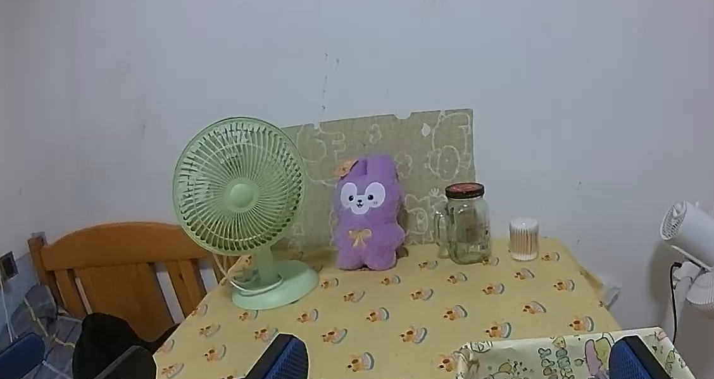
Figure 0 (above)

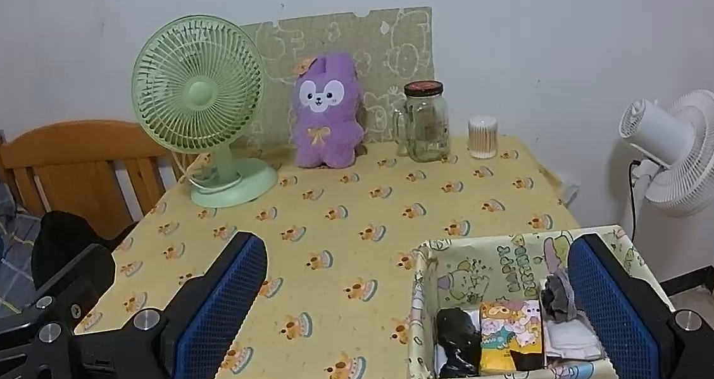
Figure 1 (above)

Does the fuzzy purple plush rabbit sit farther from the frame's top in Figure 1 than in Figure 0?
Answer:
no
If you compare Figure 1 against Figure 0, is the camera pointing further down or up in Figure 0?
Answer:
up
